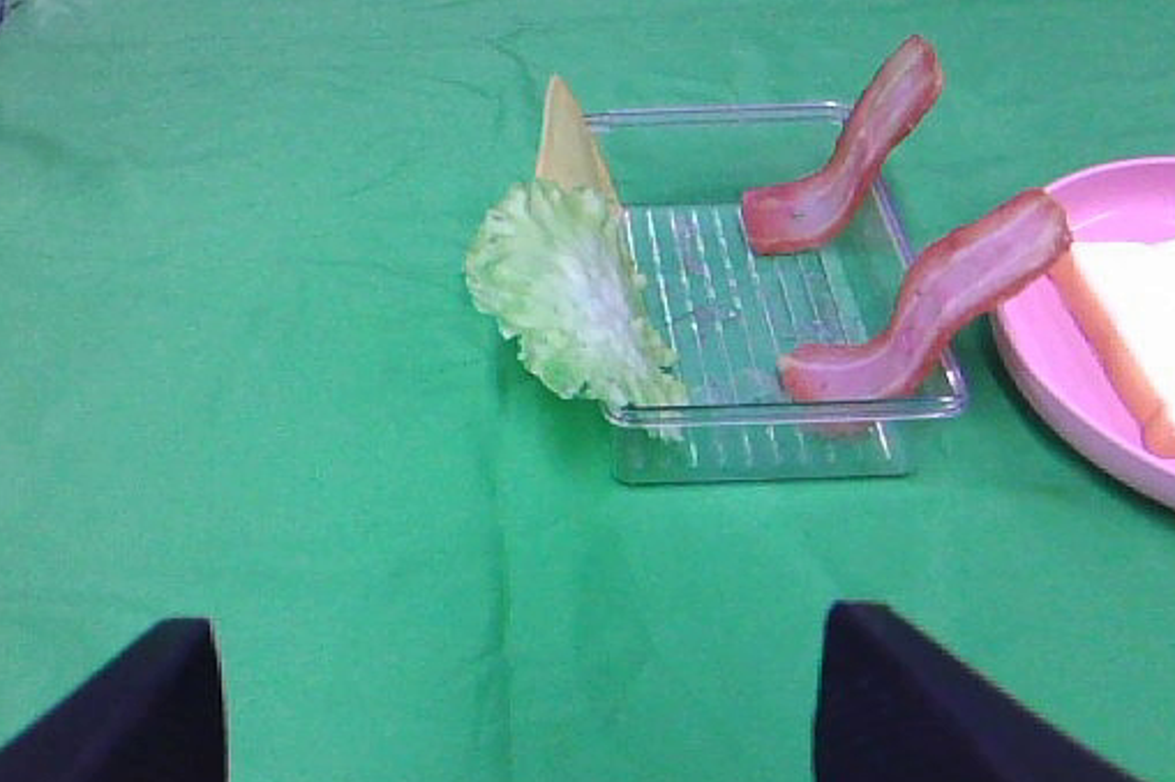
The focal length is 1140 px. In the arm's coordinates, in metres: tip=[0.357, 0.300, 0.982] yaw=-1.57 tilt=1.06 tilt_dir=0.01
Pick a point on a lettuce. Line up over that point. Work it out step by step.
Lettuce: pixel (571, 296)
Spot straight below the gripper: below the image
Error right in the image ≈ 0.025 m
Error up in the image ≈ 0.254 m
Image right, in the arm's axes = (cos(yaw), sin(yaw)) = (cos(-1.57), sin(-1.57)) = (0.001, -1.000)
Image up, in the arm's axes = (-sin(yaw), cos(yaw)) = (1.000, 0.001)
Move = error right · image right + error up · image up = 0.025 · (0.001, -1.000) + 0.254 · (1.000, 0.001) = (0.254, -0.025) m
Goal = tip + move = (0.357, 0.300) + (0.254, -0.025) = (0.611, 0.275) m
Length of the move = √(0.254² + (-0.025)²) = 0.255 m
Lined up before the move (within 0.02 m)? 0.255 ≥ 0.02, so no
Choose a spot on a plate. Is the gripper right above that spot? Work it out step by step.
Plate: pixel (1074, 386)
Spot straight below the gripper: below the image
Error right in the image ≈ 0.235 m
Error up in the image ≈ 0.252 m
Image right, in the arm's axes = (cos(yaw), sin(yaw)) = (cos(-1.57), sin(-1.57)) = (0.001, -1.000)
Image up, in the arm's axes = (-sin(yaw), cos(yaw)) = (1.000, 0.001)
Move = error right · image right + error up · image up = 0.235 · (0.001, -1.000) + 0.252 · (1.000, 0.001) = (0.252, -0.235) m
Goal = tip + move = (0.357, 0.300) + (0.252, -0.235) = (0.609, 0.065) m
Length of the move = √(0.252² + (-0.235)²) = 0.345 m
Lined up (within 0.02 m)? 0.345 ≥ 0.02, so no
